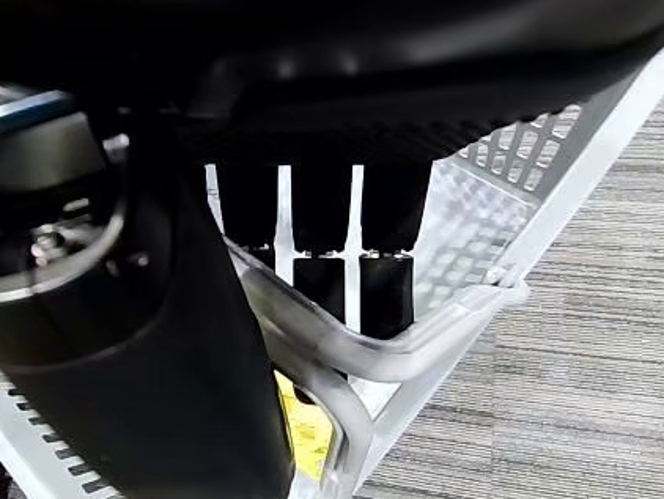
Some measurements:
Q: Of point <414, 450> and point <186, 314>, which has the smaller depth? Reply in plain English.
A: When point <414, 450> and point <186, 314> are compared by distance to the camera, the closer is point <186, 314>.
Q: Give me the range from the camera to point <661, 246>. Reply in plain English.
A: The picture puts point <661, 246> at a depth of 64.2 centimeters.
Q: How far off is point <414, 450> from point <186, 314>? Reply in plain English.
A: The segment joining point <186, 314> and point <414, 450> has a length of 56.2 centimeters.
Q: I'm trying to tell which is farther from the camera, point <192, 359> or point <601, 310>. Reply in plain English.
A: Of point <192, 359> and point <601, 310>, the more remote from the camera is point <601, 310>.
Q: From this vantage point, how far off is point <373, 276>? Reply in plain English.
A: Point <373, 276> is at a depth of 12.9 centimeters.
